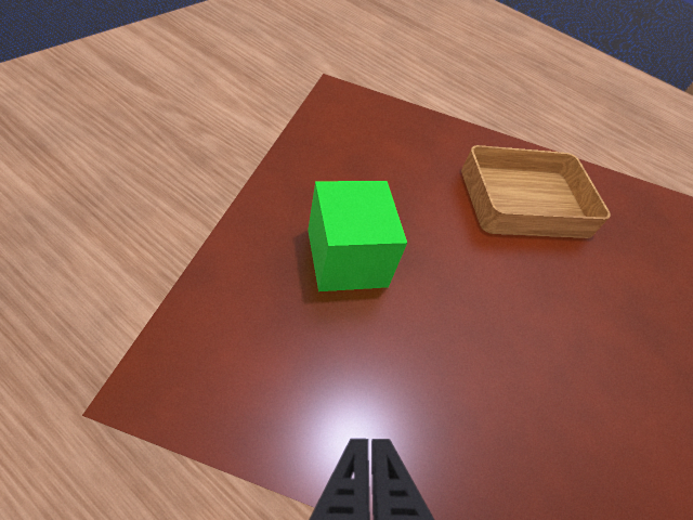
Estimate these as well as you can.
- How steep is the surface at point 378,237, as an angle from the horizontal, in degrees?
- 1 deg
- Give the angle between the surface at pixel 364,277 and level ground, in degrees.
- 90 deg
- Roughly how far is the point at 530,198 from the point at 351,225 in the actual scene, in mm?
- 209 mm
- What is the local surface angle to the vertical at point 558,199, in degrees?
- 90 deg
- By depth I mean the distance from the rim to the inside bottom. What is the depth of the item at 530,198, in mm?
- 23 mm
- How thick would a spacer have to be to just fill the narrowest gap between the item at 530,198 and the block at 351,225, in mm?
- 96 mm
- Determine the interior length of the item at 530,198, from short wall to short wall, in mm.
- 104 mm
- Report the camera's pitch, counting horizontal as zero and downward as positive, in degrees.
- 51 deg
